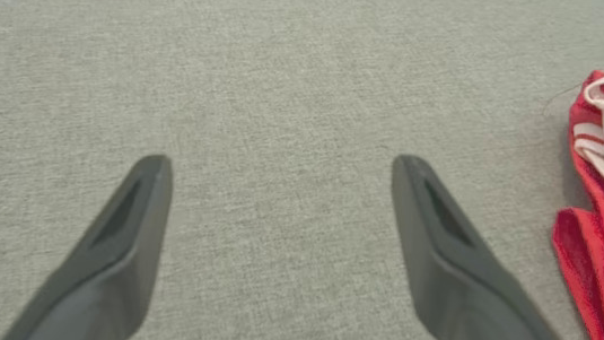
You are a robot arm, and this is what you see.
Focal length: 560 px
depth of the spot at (570,60)
32 centimetres
Work out how far the spot at (176,90) is from the camera's viewpoint.
25 centimetres
Estimate the depth separation of the spot at (488,129) relative to the spot at (572,301).
6 centimetres
distance camera the spot at (335,339)
17 centimetres
If I'm looking through this camera, how far away is the spot at (498,144)?
25 centimetres
Tell me how far into the scene the spot at (261,22) sits, measured from the camera.
31 centimetres
How far apart, point to point, are the spot at (335,339) and the spot at (570,60)?
23 centimetres
